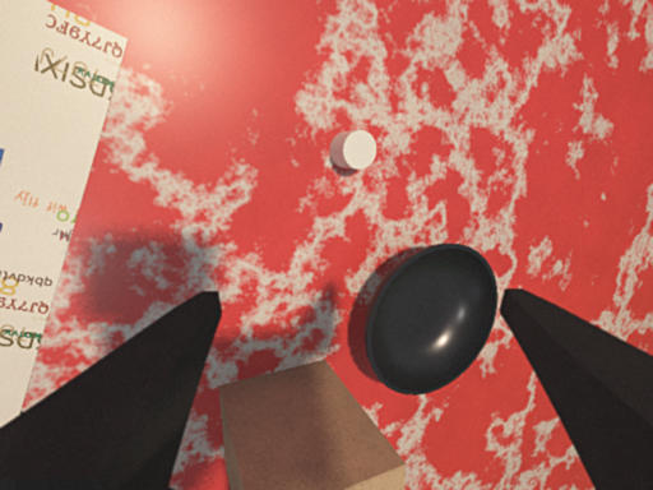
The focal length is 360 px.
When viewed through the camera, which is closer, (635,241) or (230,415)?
(230,415)

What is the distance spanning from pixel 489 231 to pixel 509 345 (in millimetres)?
114

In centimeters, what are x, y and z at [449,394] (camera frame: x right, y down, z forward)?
(10.3, 12.5, 30.5)

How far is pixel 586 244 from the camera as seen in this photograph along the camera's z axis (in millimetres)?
332

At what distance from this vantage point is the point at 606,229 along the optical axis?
339mm

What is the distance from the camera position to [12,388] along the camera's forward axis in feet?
0.569

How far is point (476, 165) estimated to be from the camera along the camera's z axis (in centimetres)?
25.8

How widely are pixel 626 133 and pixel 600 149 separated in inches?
1.42

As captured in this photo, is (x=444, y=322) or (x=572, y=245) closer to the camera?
(x=444, y=322)

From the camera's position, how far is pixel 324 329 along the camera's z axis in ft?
0.783

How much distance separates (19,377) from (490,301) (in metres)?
0.278

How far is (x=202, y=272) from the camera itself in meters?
0.198

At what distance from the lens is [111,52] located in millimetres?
159

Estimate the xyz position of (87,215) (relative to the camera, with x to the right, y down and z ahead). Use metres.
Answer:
(-0.111, -0.014, 0.170)

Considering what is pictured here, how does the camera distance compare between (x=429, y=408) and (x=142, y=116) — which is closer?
(x=142, y=116)

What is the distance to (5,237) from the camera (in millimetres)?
159

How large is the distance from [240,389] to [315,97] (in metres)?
0.172
